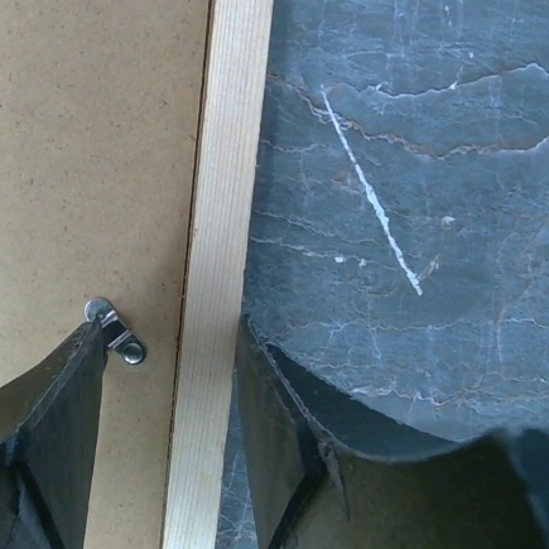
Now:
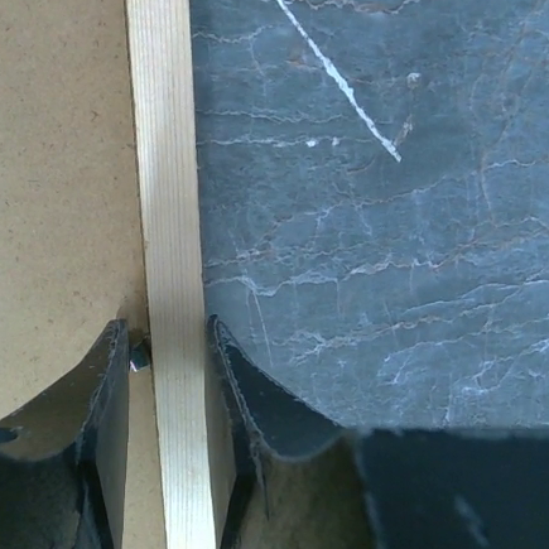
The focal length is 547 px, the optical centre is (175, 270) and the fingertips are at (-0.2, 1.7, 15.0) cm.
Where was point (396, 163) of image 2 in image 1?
[417, 296]
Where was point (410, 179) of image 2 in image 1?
[427, 315]
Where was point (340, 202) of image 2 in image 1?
[355, 320]
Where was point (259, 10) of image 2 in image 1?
[316, 129]
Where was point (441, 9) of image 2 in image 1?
[484, 165]
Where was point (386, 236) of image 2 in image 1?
[394, 364]
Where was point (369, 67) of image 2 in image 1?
[407, 202]
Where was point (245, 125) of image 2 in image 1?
[281, 228]
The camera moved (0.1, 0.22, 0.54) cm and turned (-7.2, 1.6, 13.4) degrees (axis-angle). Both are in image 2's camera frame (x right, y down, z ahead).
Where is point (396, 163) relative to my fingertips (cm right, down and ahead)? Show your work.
In image 1: (417, 296)
Lens distortion: small
Without the rotation = (417, 296) rotated by (7.2, -1.6, -13.4) degrees = (392, 173)
Shift in y = 173 - 163 = 10 px
Pixels from centre = 173 - 270 = -97 px
Depth = (focal length · move down - pixels from centre · move ahead) / shift = (547 · 0.22 - (-97) · 0.54) / 10 = (120.34 - (-52.38)) / 10 = 172.72 / 10 = 17.3 cm
Right of the camera = (x - centre x) · depth / focal length = (396 - 175) · 17.3 / 547 = 7.0 cm
Down from the camera = (y - centre y) · depth / focal length = (163 - 270) · 17.3 / 547 = -3.4 cm
From the fingertips = (right, down, depth) - fingertips = (7.0, -3.4, 17.3) - (-0.2, 1.7, 15.0) = (7.2, -5.1, 2.3) cm
Between the fingers? no
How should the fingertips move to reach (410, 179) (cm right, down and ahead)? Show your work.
In image 1: (427, 315)
Lens distortion: small
Without the rotation = (427, 315) rotated by (7.2, -1.6, -13.4) degrees = (405, 189)
Shift in y = 189 - 179 = 10 px
Pixels from centre = 189 - 270 = -81 px
Depth = (focal length · move down - pixels from centre · move ahead) / shift = (547 · 0.22 - (-81) · 0.54) / 10 = (120.34 - (-43.74)) / 10 = 164.08 / 10 = 16.4 cm
Right of the camera = (x - centre x) · depth / focal length = (410 - 175) · 16.4 / 547 = 7.0 cm
Down from the camera = (y - centre y) · depth / focal length = (179 - 270) · 16.4 / 547 = -2.7 cm
From the fingertips = (right, down, depth) - fingertips = (7.0, -2.7, 16.4) - (-0.2, 1.7, 15.0) = (7.2, -4.4, 1.4) cm
Between the fingers? no
